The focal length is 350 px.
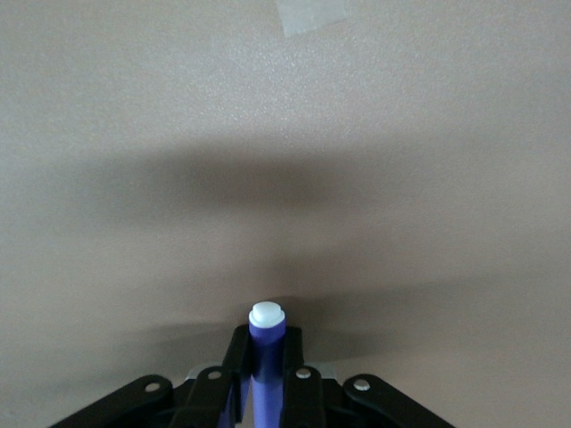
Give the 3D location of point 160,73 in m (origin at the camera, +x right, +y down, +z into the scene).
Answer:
(-0.047, -0.053, 0.126)

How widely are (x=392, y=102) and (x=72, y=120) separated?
12.1 centimetres

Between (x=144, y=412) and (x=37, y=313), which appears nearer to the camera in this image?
(x=144, y=412)

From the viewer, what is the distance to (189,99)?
5.06 inches

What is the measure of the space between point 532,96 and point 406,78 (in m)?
0.050

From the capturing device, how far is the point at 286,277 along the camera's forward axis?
147mm

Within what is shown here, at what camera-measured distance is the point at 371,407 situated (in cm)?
9.9

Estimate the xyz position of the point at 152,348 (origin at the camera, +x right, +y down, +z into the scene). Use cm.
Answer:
(-6.1, 5.8, 15.3)

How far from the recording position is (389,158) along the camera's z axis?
136mm

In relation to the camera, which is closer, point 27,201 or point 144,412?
point 144,412

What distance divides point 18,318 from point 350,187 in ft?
0.498

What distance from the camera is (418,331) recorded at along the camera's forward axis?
0.510 feet

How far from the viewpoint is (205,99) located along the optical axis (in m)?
0.129

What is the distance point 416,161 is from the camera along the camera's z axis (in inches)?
5.40

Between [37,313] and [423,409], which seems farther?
[37,313]

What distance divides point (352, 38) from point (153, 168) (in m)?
0.090

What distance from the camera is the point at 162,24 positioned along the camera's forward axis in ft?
0.401

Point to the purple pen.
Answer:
(267, 334)
